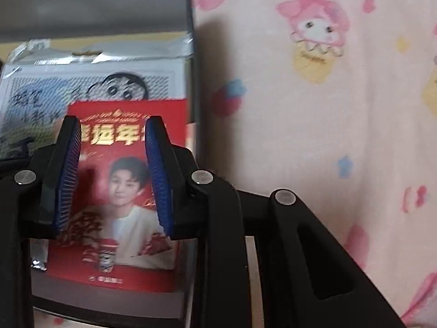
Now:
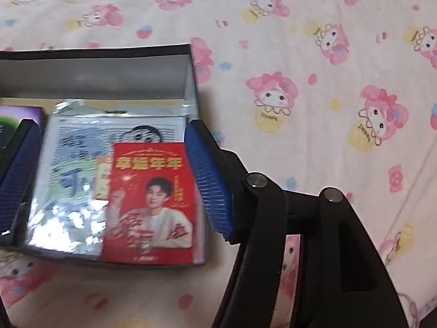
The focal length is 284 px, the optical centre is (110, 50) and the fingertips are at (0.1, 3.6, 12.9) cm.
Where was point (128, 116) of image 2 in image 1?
[104, 60]
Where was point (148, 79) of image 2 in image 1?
[132, 3]
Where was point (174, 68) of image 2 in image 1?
out of view
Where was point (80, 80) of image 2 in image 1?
[43, 13]
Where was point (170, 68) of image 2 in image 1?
out of view
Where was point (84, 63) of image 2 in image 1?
out of view
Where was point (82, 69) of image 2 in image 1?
out of view
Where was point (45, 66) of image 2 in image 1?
out of view
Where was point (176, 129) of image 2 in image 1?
[171, 77]
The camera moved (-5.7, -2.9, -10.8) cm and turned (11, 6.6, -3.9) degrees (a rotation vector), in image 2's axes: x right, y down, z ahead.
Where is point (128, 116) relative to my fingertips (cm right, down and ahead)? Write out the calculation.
In image 1: (104, 60)
Lens distortion: small
Corrected for the turn = (104, 60) rotated by (-11, -6.6, 3.9) degrees = (68, 114)
Parallax in x = 68 − 128 = -60 px
Pixels from centre = 68 − 110 = -42 px
Depth = (focal length × move right − pixels from centre × move ahead) ÷ parallax = (284 × (-5.7) − (-42) × (-10.8)) ÷ (-60) = (-1618.8 − 453.6) ÷ (-60) = -2072.4 ÷ (-60) = 34.5 cm
Right of the camera ≈ 2.2 cm
Down from the camera ≈ 8.2 cm
Offset = (right, down, depth) − fingertips = (2.2, 8.2, 34.5) − (0.1, 3.6, 12.9) = (2.1, 4.6, 21.6) cm
Between the fingers? no
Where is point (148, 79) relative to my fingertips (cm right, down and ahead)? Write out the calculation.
In image 1: (132, 3)
Lens distortion: small
Corrected for the turn = (132, 3) rotated by (-11, -6.6, 3.9) degrees = (100, 58)
Parallax in x = 100 − 148 = -48 px
Pixels from centre = 100 − 110 = -10 px
Depth = (focal length × move right − pixels from centre × move ahead) ÷ parallax = (284 × (-5.7) − (-10) × (-10.8)) ÷ (-48) = (-1618.8 − 108) ÷ (-48) = -1726.8 ÷ (-48) = 36.0 cm
Right of the camera = (x − centre x) × depth ÷ focal length = (148 − 110) × 36.0 ÷ 284 = 4.8 cm
Down from the camera = (y − centre y) × depth ÷ focal length = (79 − 50) × 36.0 ÷ 284 = 3.7 cm
Offset = (right, down, depth) − fingertips = (4.8, 3.7, 36.0) − (0.1, 3.6, 12.9) = (4.7, 0.1, 23.1) cm
Between the fingers? no
